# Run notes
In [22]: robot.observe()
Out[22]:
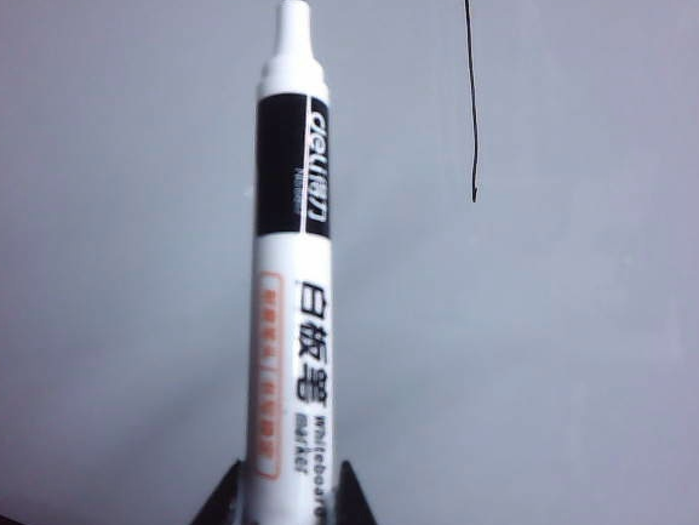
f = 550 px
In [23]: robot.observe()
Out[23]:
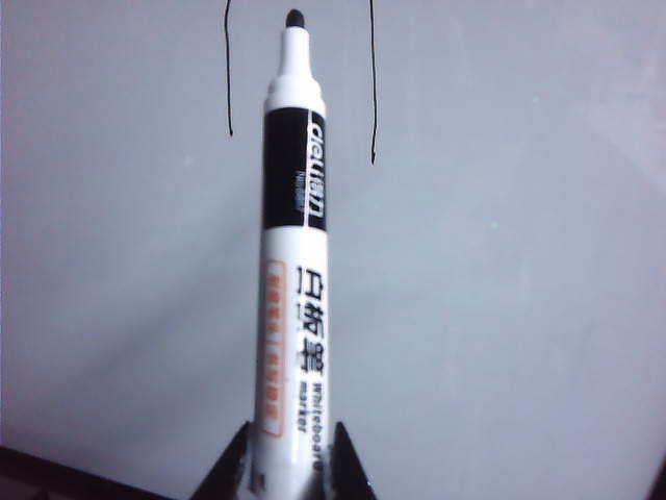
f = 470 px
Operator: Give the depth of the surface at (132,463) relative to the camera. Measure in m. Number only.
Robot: 0.608
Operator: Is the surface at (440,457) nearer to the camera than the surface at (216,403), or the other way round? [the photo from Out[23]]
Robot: surface at (440,457)
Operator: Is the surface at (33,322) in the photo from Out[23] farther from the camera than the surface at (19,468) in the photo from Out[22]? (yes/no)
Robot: No.
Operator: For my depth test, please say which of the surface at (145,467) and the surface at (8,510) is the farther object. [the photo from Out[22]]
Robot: surface at (8,510)
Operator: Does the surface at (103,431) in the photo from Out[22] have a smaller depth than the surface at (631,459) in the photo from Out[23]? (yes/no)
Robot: No.
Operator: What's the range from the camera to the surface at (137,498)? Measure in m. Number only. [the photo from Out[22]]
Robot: 0.615
